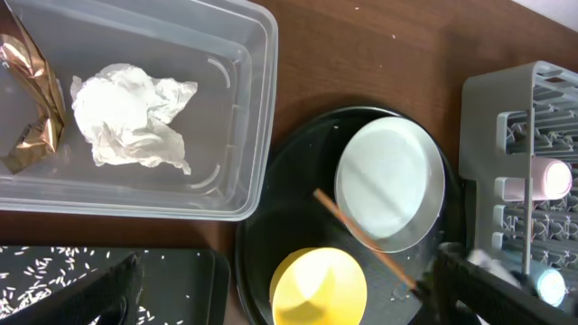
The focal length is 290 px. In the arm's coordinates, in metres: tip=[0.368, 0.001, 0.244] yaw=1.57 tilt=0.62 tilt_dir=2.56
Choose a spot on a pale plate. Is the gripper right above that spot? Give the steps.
Pale plate: at (388, 181)
Spot straight below the gripper: (208, 203)
Gap right in the image ~ 0.254 m
Gap up in the image ~ 0.023 m
Image right, in the arm's axes = (cos(yaw), sin(yaw)) = (cos(1.57), sin(1.57)) = (0.001, 1.000)
Image up, in the arm's axes = (-sin(yaw), cos(yaw)) = (-1.000, 0.001)
Move = gap right * image right + gap up * image up = 0.254 * (0.001, 1.000) + 0.023 * (-1.000, 0.001) = (-0.023, 0.254) m
New position = tip + move = (0.368, 0.001) + (-0.023, 0.254) = (0.345, 0.255) m
Distance to move = sqrt((-0.023)**2 + 0.254**2) = 0.255 m
Lined up (within 0.02 m)? 0.255 >= 0.02, so no
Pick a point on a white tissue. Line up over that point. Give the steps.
White tissue: at (131, 118)
Spot straight below the gripper: (208, 203)
Gap right in the image ~ -0.074 m
Gap up in the image ~ 0.082 m
Image right, in the arm's axes = (cos(yaw), sin(yaw)) = (cos(1.57), sin(1.57)) = (0.001, 1.000)
Image up, in the arm's axes = (-sin(yaw), cos(yaw)) = (-1.000, 0.001)
Move = gap right * image right + gap up * image up = -0.074 * (0.001, 1.000) + 0.082 * (-1.000, 0.001) = (-0.082, -0.074) m
New position = tip + move = (0.368, 0.001) + (-0.082, -0.074) = (0.286, -0.073) m
Distance to move = sqrt((-0.082)**2 + (-0.074)**2) = 0.110 m
Lined up before the move (within 0.02 m)? 0.110 >= 0.02, so no
